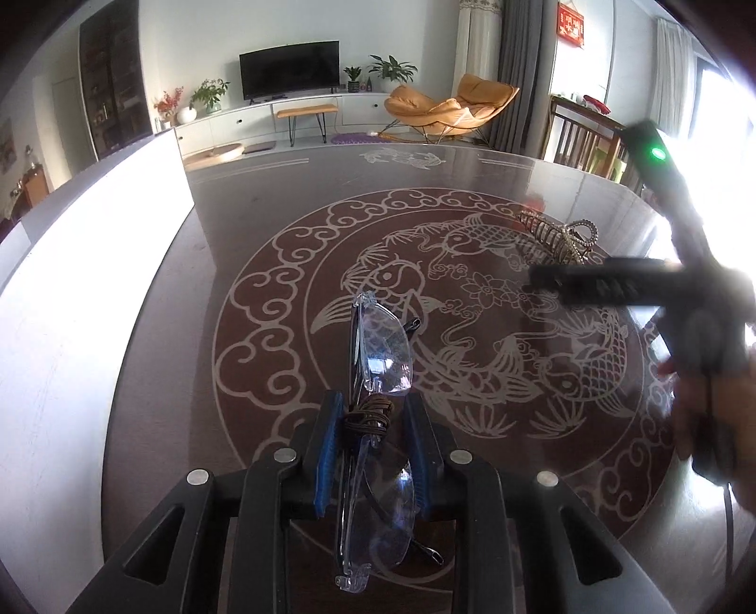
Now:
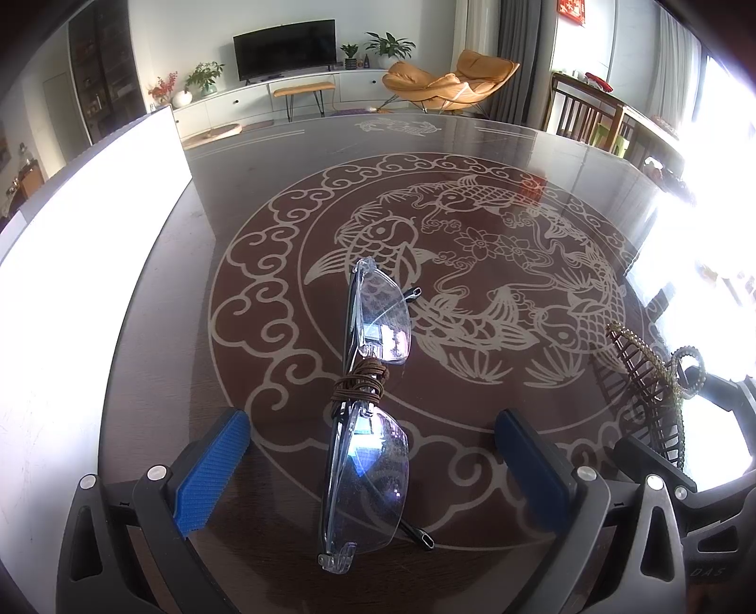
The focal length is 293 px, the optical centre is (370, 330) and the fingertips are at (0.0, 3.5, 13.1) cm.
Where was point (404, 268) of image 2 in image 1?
[411, 319]
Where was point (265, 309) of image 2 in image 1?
[271, 358]
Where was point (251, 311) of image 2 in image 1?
[256, 360]
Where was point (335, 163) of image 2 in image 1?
[340, 197]
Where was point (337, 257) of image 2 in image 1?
[343, 305]
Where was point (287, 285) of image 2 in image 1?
[292, 334]
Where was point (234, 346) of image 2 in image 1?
[240, 397]
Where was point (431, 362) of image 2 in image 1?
[438, 418]
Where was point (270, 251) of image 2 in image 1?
[274, 294]
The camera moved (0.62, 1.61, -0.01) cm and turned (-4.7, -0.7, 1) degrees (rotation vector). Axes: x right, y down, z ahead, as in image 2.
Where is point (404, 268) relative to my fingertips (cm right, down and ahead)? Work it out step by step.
In image 1: (411, 319)
Lens distortion: small
With the camera's turn undone = (411, 319) rotated by (4.7, 0.7, -1) degrees = (415, 294)
Disparity in y = 294 - 268 = 26 px
Pixels from centre = 294 - 330 = -36 px
Depth = (focal length * move down - pixels from centre * move ahead) / disparity = (293 * 1.61 - (-36) * (-0.01)) / 26 = (471.73 - 0.36) / 26 = 471.37 / 26 = 18.1 cm
Right of the camera = (x - centre x) * depth / focal length = (404 - 370) * 18.1 / 293 = 2.1 cm
Down from the camera = (y - centre y) * depth / focal length = (268 - 330) * 18.1 / 293 = -3.8 cm
From the fingertips = (right, down, depth) - fingertips = (2.1, -3.8, 18.1) - (0.0, 3.5, 13.1) = (2.1, -7.3, 5.0) cm
If I closed now, would that point be between the fingertips? no
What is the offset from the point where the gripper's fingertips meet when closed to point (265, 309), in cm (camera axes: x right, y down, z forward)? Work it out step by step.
In image 1: (271, 358)
Lens distortion: too large to triangulate
Estimated depth ≈ 16.3 cm
Right of the camera ≈ -6.1 cm
Down from the camera ≈ -1.2 cm
From the fingertips = (right, down, depth) - fingertips = (-6.1, -1.2, 16.3) - (0.0, 3.5, 13.1) = (-6.1, -4.7, 3.2) cm
If I closed now, would that point be between the fingertips? no
